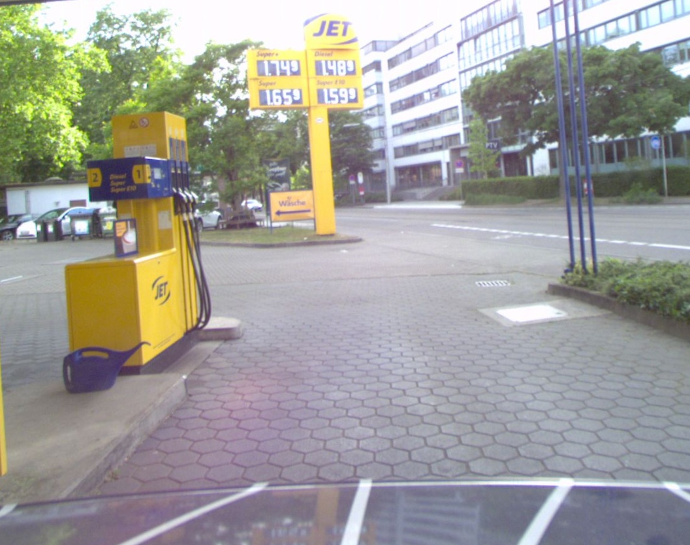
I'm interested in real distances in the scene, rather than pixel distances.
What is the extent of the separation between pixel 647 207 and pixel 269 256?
18.6 metres

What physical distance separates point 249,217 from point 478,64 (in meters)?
39.8

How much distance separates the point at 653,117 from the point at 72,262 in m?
25.8

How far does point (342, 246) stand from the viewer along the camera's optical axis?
19.2 meters

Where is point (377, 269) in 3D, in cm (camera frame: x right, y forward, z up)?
(77, 1346, 11)

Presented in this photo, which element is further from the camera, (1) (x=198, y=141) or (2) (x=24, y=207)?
(2) (x=24, y=207)

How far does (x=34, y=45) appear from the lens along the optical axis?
35.9 m

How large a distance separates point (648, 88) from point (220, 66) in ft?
70.0

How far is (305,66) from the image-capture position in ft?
65.5

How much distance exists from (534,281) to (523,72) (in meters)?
25.1

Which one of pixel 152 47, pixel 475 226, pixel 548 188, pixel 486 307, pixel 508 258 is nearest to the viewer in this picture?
pixel 486 307

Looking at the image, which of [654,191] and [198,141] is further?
[654,191]

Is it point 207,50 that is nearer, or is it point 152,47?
point 207,50

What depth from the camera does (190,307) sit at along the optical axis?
615 cm

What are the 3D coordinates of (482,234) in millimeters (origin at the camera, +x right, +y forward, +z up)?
(4875, 20744, 1357)

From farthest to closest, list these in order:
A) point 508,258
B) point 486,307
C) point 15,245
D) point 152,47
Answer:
point 152,47
point 15,245
point 508,258
point 486,307

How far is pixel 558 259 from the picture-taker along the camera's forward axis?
13.7m

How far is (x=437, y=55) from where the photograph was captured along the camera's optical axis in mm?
67536

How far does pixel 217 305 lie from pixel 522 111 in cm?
2897

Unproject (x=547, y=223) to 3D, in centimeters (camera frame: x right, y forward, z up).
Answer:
(780, 2247, 190)

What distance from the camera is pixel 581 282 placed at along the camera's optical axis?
8.10 metres

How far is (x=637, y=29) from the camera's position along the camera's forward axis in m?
40.7

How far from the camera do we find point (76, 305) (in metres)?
4.76
